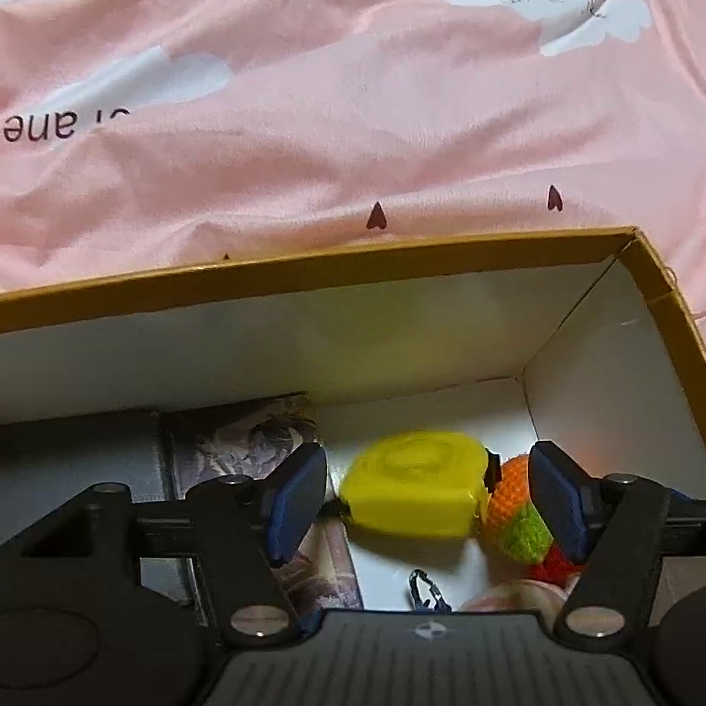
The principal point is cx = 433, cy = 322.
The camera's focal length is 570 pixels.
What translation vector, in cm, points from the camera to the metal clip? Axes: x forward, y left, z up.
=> 20.8, 0.3, -10.6
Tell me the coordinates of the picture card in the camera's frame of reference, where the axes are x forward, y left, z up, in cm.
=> 20.2, 6.9, -4.3
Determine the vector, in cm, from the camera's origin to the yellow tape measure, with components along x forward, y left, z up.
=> 19.4, 0.6, -5.9
